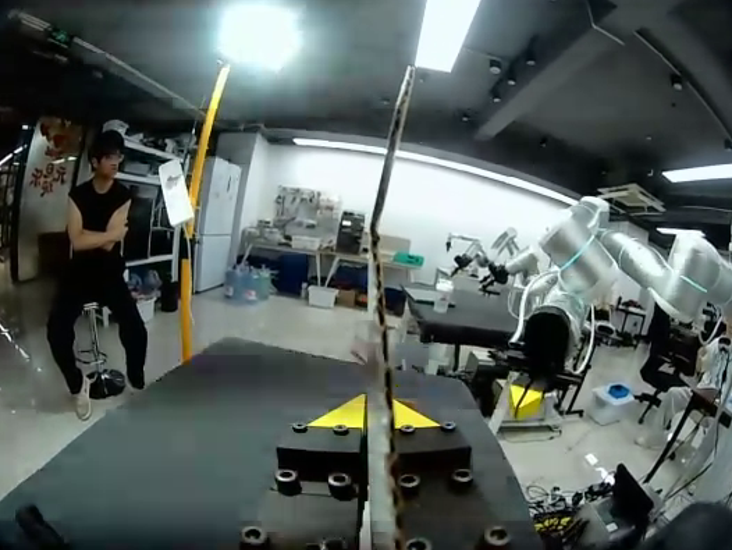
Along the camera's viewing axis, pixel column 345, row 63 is 296 cm out.
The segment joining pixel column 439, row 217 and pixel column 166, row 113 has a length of 481 cm.
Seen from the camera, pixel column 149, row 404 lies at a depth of 38 cm.
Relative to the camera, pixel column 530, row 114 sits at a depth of 326 cm.
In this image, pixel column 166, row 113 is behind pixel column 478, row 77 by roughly 43 cm.
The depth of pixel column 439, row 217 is 478 cm.
